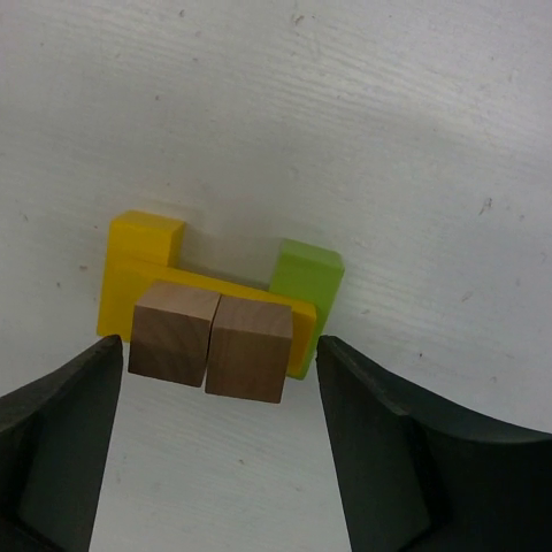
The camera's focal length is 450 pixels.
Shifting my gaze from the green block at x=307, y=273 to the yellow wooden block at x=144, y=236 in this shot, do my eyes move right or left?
left
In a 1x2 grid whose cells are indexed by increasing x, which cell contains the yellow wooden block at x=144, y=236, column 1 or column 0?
column 0
